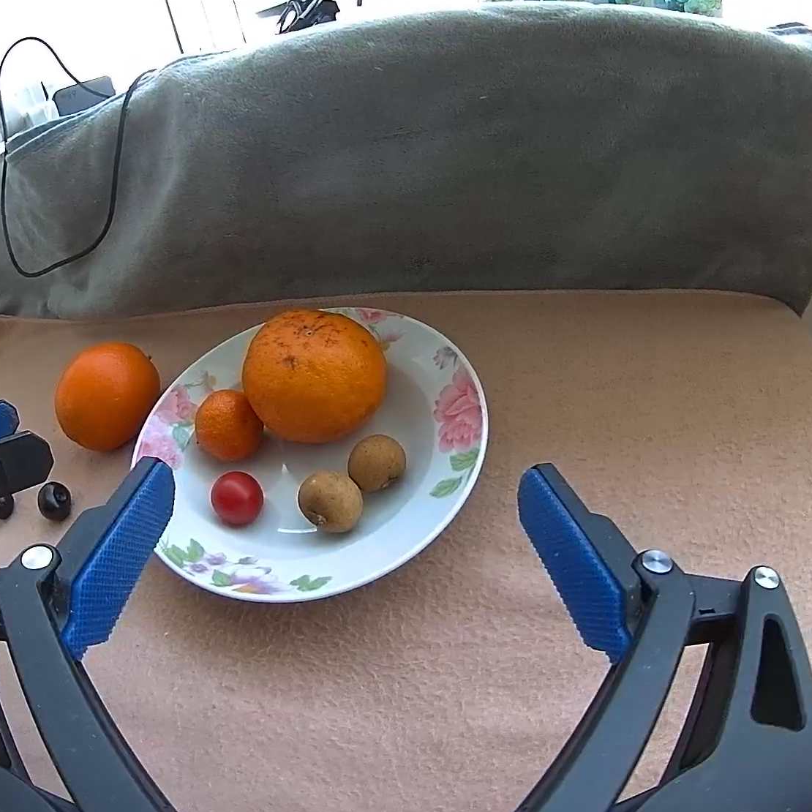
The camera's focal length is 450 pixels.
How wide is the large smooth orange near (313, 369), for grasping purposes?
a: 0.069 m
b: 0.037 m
a
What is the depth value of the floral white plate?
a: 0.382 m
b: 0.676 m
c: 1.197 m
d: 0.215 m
d
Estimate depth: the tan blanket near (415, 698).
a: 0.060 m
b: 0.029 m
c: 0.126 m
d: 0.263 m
c
